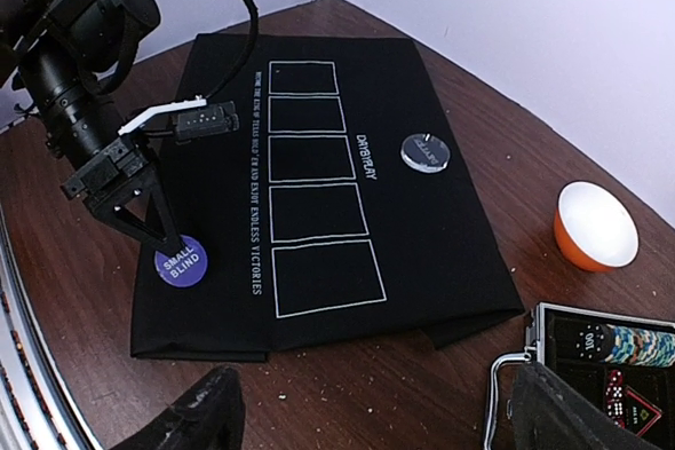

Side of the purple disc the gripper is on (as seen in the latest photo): right
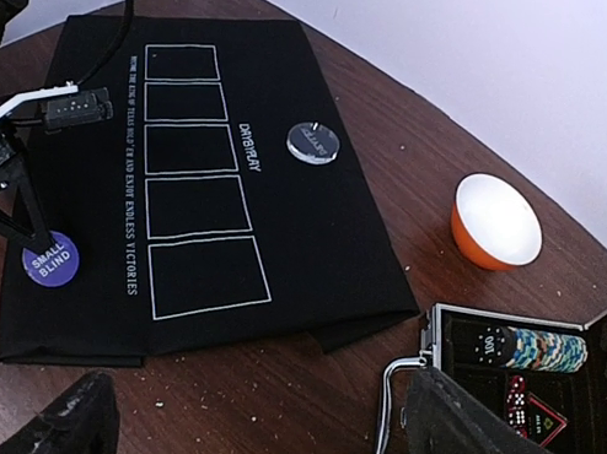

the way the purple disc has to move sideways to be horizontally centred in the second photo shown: right.
